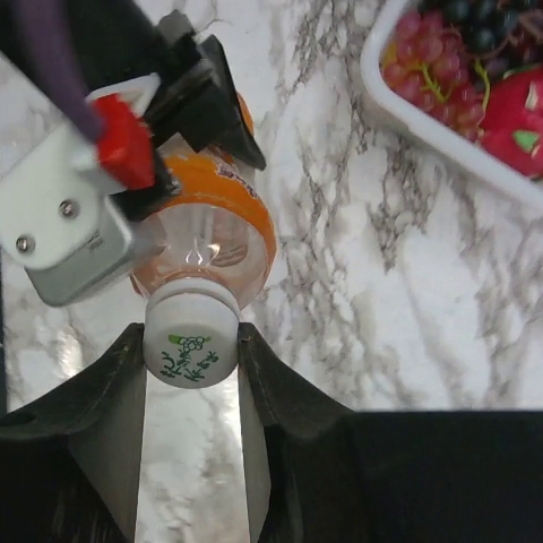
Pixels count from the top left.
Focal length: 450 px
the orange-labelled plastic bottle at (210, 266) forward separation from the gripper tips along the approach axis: 2.0 centimeters.
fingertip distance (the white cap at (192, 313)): 2.4 centimeters.
